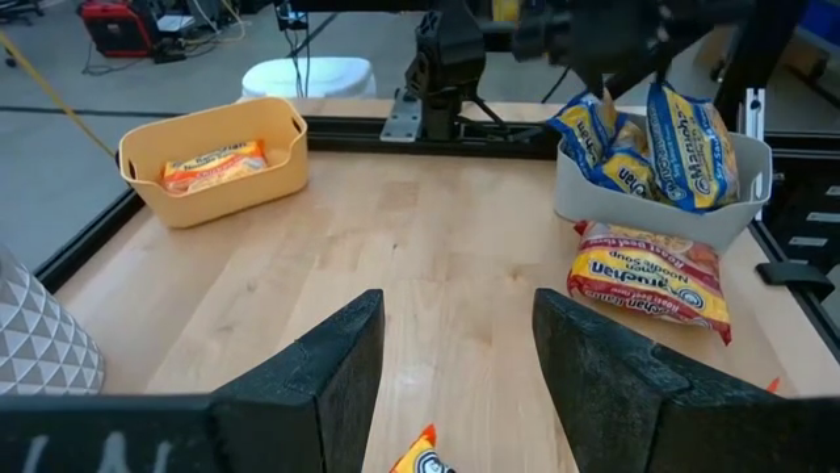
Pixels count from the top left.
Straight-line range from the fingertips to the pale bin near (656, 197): 40 cm.
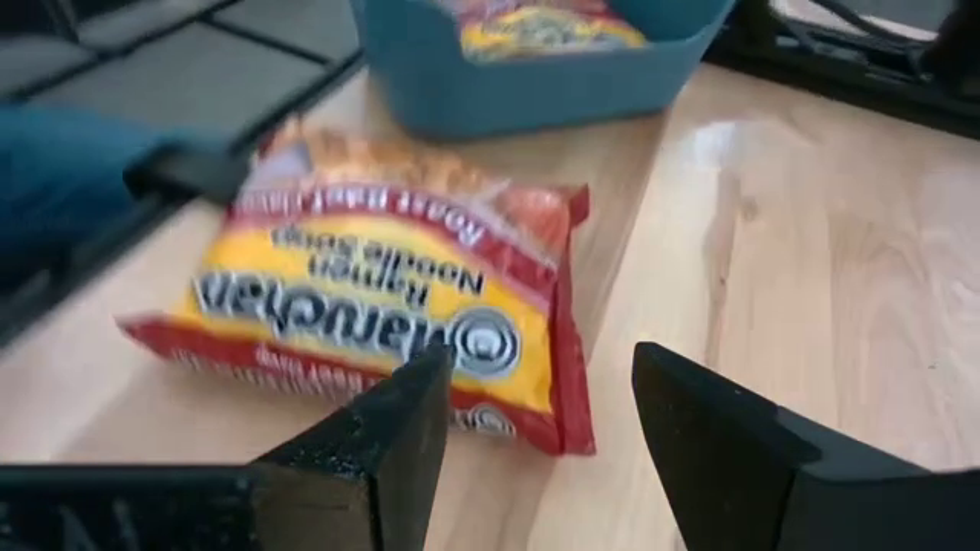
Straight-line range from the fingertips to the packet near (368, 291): 6 cm.
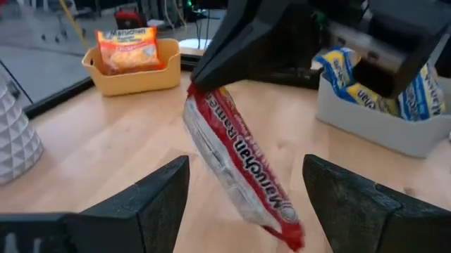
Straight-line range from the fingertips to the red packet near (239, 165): 5 cm.
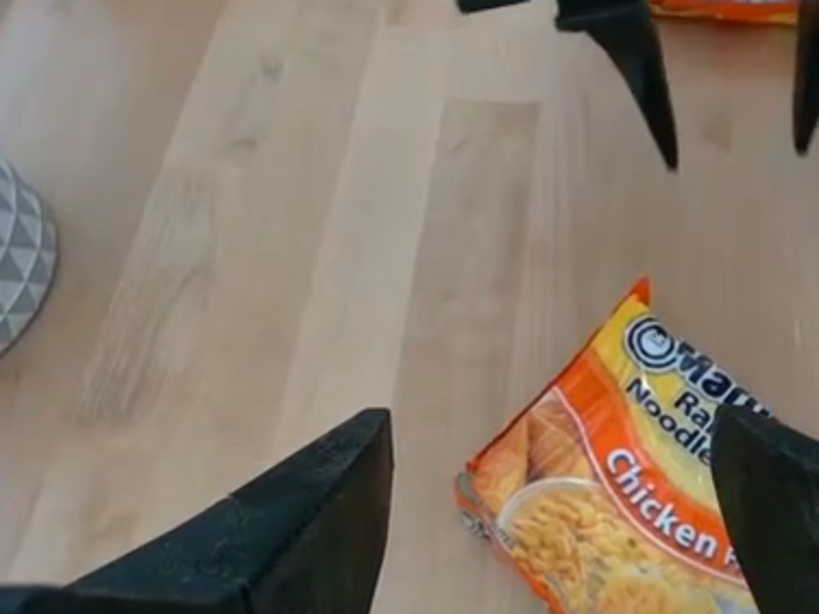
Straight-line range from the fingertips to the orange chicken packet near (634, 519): 14 cm.
